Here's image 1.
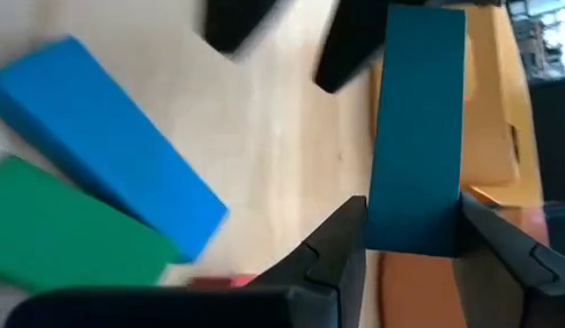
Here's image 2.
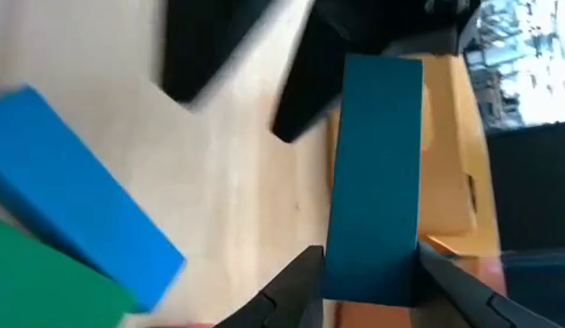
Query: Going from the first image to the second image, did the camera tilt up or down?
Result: up
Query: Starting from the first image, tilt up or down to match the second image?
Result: up
